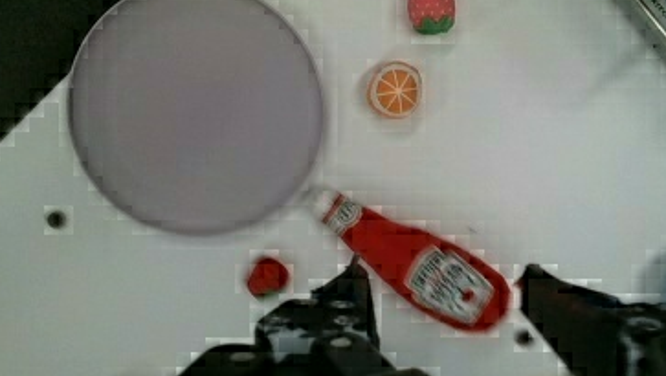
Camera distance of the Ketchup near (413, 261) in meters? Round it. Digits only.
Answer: 0.53
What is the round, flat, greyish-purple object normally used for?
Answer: Serving or holding food
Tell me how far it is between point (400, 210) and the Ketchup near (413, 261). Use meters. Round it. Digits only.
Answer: 0.06
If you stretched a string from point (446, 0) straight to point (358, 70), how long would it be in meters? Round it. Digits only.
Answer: 0.11
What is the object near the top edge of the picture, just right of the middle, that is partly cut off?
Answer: It is a toy strawberry, red with a green top.
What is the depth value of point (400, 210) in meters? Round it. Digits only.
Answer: 0.57
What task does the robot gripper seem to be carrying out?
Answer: It seems to be reaching down to pick up the red bottle-shaped item between its fingers.
